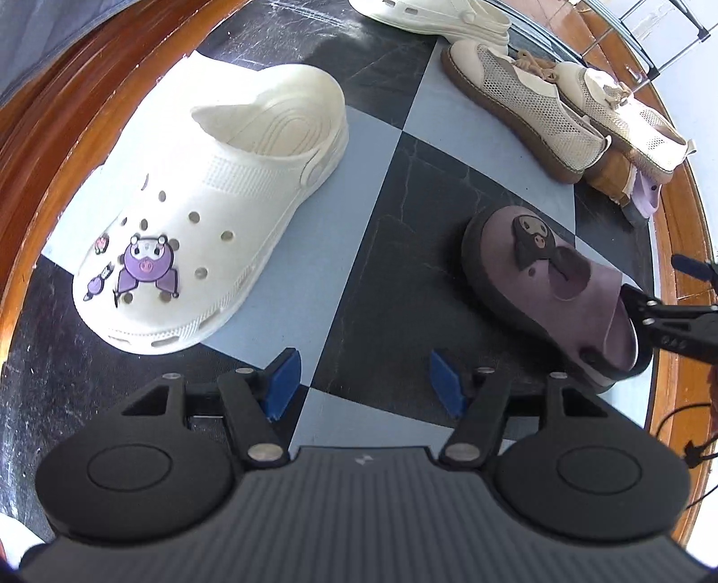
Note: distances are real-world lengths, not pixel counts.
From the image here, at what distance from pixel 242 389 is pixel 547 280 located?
0.27 meters

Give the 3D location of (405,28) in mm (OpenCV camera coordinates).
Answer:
(64, -376, 388)

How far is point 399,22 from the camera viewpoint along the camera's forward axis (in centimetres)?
37.7

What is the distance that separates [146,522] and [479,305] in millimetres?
315

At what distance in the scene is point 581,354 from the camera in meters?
0.26

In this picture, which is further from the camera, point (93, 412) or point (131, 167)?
point (131, 167)

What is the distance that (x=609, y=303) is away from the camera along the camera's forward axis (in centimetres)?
24.3

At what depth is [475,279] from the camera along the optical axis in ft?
0.94

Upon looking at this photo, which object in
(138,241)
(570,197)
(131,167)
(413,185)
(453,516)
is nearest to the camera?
(453,516)

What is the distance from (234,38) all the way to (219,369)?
37.3 centimetres

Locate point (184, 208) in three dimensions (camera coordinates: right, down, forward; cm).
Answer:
(-10.3, -4.3, 17.1)

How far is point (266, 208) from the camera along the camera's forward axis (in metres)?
0.20

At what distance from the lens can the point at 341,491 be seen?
52 millimetres

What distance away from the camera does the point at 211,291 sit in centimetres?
19.1

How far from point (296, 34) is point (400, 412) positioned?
444mm

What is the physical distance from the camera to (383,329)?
0.28 meters

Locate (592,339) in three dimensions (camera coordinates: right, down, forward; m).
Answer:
(0.208, 0.051, 0.249)

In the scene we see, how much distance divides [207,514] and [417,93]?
0.43 metres

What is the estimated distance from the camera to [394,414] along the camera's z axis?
26.6 centimetres

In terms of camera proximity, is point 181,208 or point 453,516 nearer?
point 453,516

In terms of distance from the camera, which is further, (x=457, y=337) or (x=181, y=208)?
(x=457, y=337)

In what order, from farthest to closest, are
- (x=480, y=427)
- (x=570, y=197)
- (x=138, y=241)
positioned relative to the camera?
(x=570, y=197)
(x=138, y=241)
(x=480, y=427)
